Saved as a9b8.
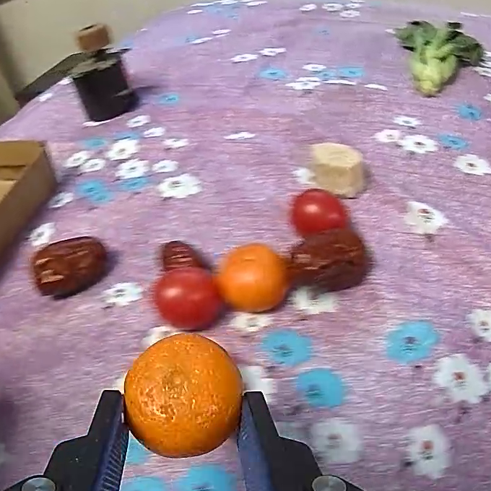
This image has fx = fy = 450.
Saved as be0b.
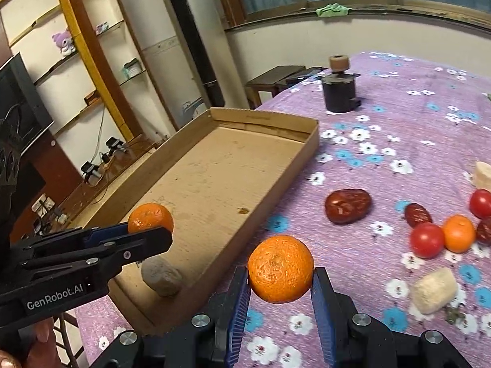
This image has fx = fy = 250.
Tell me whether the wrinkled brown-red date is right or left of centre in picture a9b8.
left
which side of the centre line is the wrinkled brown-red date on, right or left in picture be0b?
right
